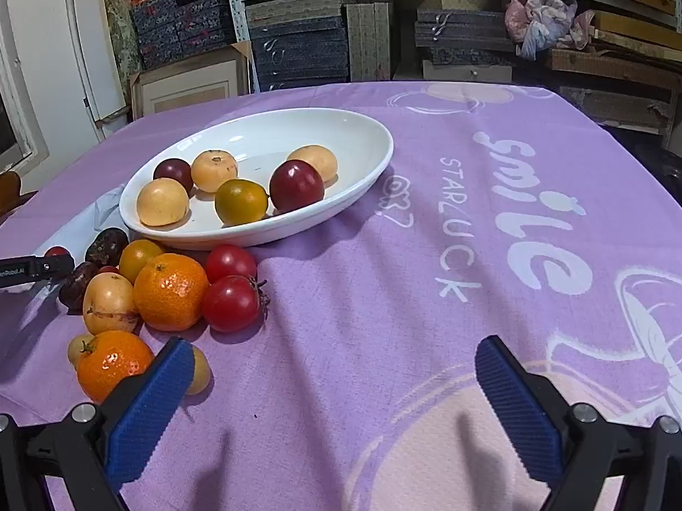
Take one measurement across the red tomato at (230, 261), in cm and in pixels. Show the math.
Physical size ≈ 3.1 cm
Opposite edges: (204, 266), (253, 258)
Size in the image = √((253 − 204)² + (266 − 258)²) = 50 px
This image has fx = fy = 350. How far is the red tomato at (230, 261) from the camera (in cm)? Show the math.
Depth = focal length × physical size / size in the image = 350 × 3.1 / 50 = 21.7 cm
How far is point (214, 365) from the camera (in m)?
0.18
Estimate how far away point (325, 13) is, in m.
1.14
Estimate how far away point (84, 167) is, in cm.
51.7
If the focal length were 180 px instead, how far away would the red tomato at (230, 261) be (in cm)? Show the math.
Depth = focal length × physical size / size in the image = 180 × 3.1 / 50 = 11.2 cm
